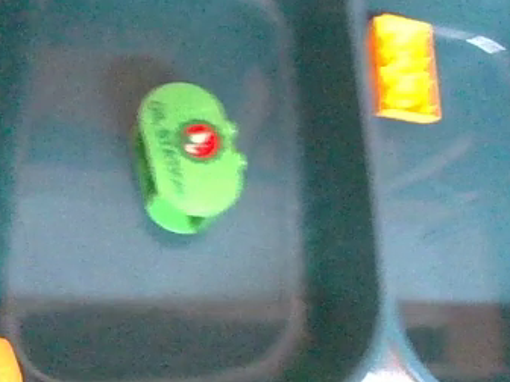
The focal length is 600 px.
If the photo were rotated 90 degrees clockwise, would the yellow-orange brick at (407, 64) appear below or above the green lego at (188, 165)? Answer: below
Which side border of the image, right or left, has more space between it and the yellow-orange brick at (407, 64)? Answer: left
